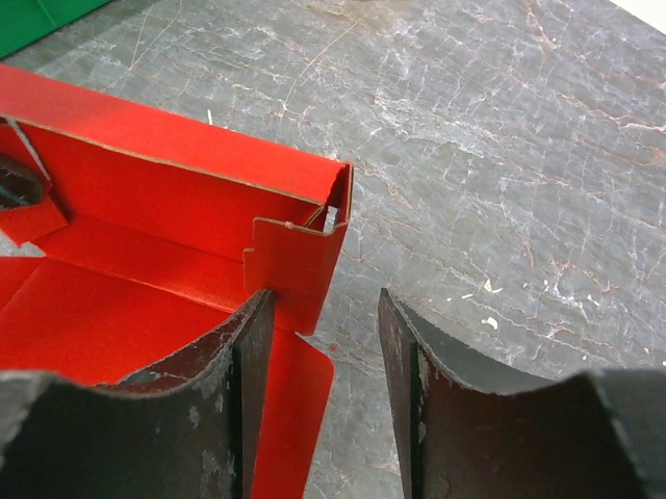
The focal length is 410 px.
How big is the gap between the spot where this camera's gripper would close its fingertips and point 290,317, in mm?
31

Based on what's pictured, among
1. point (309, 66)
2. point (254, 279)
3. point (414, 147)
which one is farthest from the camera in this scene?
point (309, 66)

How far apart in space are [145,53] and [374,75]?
186mm

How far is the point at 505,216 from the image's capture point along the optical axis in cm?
29.6

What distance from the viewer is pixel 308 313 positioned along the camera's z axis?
170 mm

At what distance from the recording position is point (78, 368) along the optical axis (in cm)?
15.9

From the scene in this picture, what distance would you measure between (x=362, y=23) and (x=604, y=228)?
26.0 cm

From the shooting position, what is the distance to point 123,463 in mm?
48

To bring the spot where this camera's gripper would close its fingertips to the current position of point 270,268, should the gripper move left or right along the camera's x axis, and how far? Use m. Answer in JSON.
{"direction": "left", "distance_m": 0.020}

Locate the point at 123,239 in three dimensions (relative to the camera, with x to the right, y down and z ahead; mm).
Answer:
(-91, -5, 178)

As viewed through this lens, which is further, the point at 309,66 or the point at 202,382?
the point at 309,66

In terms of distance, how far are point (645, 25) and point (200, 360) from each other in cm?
50.4

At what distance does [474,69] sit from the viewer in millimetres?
347

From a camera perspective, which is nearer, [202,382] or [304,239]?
[202,382]

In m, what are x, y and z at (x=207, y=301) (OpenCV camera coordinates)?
(-0.053, 0.022, 0.174)

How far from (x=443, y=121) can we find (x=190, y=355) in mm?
293

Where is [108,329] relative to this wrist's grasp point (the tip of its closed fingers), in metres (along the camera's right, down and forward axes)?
(-0.090, 0.015, 0.018)

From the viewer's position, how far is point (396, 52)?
1.137 ft

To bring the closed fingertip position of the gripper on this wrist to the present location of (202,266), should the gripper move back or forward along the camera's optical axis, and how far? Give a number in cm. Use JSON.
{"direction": "forward", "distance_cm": 3.0}

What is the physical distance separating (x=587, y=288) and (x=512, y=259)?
0.181ft

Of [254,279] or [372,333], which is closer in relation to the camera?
[254,279]

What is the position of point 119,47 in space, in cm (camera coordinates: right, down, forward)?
(-17.1, -16.4, 32.5)

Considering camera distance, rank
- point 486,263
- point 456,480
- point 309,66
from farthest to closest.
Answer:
point 309,66 → point 486,263 → point 456,480

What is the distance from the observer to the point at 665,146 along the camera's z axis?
333 mm

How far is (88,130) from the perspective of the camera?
123 millimetres

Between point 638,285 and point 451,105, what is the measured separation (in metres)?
0.19

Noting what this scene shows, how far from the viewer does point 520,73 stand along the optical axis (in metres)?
0.35
